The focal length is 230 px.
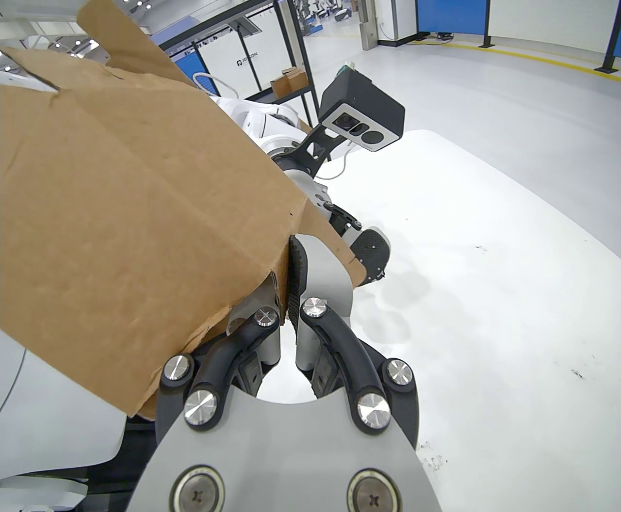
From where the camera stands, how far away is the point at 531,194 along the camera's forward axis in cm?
34.3

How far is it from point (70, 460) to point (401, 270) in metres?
0.510

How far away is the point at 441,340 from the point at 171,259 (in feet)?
0.970

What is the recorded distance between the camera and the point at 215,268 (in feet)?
0.286

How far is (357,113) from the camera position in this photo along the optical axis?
6.76 inches

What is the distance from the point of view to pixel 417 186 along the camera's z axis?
0.440 m

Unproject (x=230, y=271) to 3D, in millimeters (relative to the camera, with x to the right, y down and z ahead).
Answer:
(-27, 10, 89)

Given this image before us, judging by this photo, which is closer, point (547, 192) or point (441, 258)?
point (441, 258)

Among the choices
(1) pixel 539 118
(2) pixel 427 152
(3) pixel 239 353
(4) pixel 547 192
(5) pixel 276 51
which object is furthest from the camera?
(5) pixel 276 51

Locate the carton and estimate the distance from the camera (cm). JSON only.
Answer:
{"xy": [122, 218], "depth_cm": 7.5}

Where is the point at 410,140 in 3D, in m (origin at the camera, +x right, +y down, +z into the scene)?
(0.261, -0.252, 0.545)

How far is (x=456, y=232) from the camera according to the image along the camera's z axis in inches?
13.72

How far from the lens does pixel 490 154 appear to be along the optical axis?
1.406m

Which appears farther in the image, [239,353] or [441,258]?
[441,258]

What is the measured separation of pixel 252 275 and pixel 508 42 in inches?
151.55

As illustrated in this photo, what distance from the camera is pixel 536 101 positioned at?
158.8 cm

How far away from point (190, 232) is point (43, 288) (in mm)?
46

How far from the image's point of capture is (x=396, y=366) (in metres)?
0.070
